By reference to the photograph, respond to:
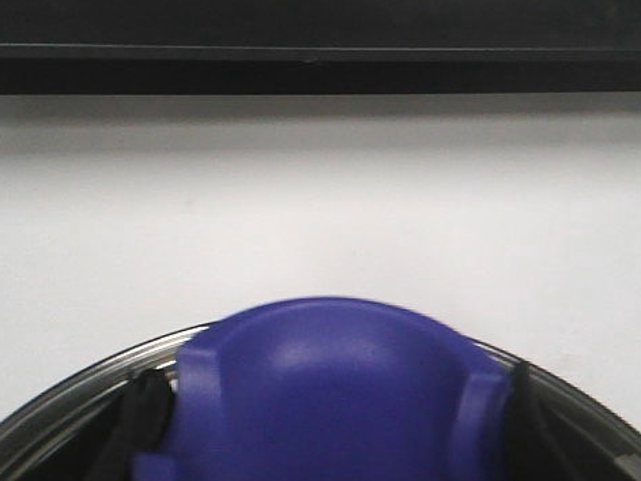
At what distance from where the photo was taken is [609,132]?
16.77 inches

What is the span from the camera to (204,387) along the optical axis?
11.3 centimetres

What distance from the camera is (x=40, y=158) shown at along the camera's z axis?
1.218 ft

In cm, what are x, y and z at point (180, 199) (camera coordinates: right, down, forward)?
(-8.2, -2.4, 39.5)

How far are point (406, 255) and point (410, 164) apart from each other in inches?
2.41

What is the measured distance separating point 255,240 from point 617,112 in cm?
24.1

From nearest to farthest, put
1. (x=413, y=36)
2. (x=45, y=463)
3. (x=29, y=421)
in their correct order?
(x=45, y=463), (x=29, y=421), (x=413, y=36)

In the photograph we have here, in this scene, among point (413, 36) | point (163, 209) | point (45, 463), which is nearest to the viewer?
point (45, 463)

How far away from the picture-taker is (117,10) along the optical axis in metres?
0.298

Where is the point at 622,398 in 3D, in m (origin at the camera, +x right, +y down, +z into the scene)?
(0.226, 0.118, 0.504)

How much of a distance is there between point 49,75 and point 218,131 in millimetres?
106

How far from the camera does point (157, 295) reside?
16.34 inches

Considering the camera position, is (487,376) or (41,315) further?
(41,315)

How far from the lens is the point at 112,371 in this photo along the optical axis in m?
0.173

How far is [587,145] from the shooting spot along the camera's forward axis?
42.7cm

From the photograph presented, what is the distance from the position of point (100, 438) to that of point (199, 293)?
0.337m

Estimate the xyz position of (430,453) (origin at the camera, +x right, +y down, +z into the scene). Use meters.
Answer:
(0.018, 0.035, 0.112)

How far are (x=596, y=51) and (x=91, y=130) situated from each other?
0.269m

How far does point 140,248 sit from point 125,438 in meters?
0.324

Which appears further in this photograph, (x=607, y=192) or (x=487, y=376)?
(x=607, y=192)

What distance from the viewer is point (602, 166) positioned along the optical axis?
0.434 metres

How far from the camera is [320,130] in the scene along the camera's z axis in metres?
0.394

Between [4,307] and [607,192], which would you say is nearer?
[4,307]
